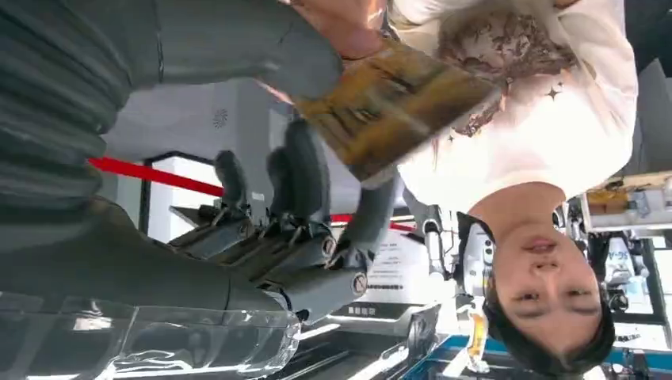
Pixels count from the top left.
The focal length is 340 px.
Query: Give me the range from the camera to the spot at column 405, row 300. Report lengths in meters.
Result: ~7.135 meters
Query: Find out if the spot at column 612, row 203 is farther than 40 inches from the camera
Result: yes
